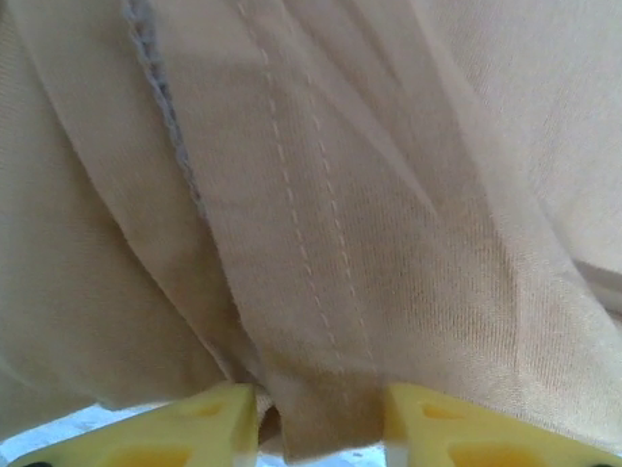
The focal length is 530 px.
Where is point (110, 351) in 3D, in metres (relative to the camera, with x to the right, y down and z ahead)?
(-0.035, 0.020, 0.092)

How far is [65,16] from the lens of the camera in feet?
0.243

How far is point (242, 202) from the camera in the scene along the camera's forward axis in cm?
8.3

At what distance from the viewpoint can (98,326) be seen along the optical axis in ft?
0.296

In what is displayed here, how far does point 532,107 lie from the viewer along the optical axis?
0.095 meters

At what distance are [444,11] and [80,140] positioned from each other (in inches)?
2.39

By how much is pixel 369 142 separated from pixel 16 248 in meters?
0.059

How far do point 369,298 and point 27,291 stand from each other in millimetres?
56

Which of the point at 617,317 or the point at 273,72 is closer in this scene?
the point at 273,72

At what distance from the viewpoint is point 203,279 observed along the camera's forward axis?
9.0 centimetres

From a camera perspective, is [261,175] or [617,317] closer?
[261,175]

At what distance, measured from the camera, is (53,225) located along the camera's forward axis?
0.084 m

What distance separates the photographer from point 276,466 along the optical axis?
0.404 feet

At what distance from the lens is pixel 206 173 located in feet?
0.267

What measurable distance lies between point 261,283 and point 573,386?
0.234 ft

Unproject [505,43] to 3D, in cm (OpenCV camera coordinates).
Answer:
(3.3, -3.2, 8.9)

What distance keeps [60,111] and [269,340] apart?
4.8 centimetres

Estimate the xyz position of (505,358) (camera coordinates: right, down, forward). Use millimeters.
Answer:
(37, 24, 103)

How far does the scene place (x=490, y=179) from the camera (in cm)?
9.4
